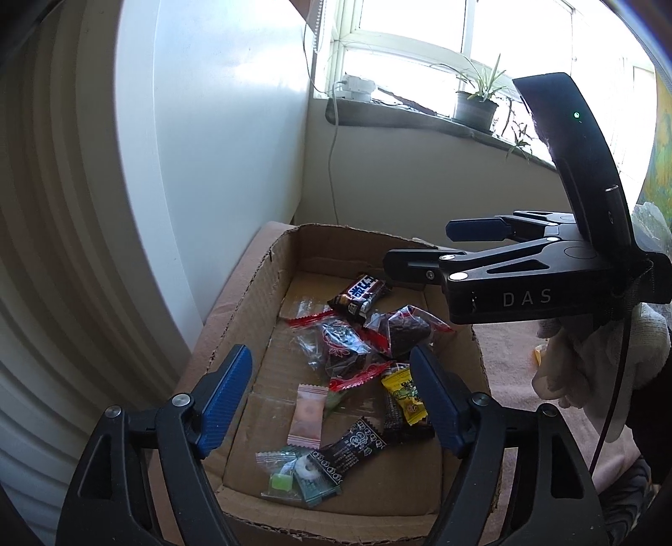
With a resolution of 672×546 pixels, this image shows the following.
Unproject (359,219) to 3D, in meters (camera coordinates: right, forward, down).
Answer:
(0.088, 0.781, -0.184)

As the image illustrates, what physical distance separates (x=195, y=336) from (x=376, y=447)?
0.176 m

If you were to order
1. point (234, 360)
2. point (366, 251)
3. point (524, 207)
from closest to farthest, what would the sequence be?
1. point (234, 360)
2. point (366, 251)
3. point (524, 207)

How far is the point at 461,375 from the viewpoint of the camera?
16.7 centimetres

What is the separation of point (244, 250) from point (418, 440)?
30.7 cm

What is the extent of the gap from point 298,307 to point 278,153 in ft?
1.043

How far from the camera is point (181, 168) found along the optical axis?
0.160 metres

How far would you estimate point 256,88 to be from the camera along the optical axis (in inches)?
10.11

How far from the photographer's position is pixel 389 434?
0.153 metres

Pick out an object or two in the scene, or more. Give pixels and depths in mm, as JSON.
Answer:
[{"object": "brown chocolate bar", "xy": [357, 290], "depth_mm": 241}, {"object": "yellow candy", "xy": [405, 397], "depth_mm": 159}, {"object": "open cardboard box", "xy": [248, 303], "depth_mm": 183}, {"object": "potted plant", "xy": [475, 105], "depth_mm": 557}, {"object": "small black patterned packet", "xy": [350, 448], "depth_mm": 143}]

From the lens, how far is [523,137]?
461 millimetres

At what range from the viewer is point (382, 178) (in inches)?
27.63

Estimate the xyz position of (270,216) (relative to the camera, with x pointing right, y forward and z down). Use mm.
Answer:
(-112, 462, -116)

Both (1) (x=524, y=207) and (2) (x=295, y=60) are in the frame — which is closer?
(2) (x=295, y=60)

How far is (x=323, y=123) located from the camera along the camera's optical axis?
2.049 ft

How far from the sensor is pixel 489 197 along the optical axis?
69.3 cm

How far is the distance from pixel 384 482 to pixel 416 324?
0.127 metres
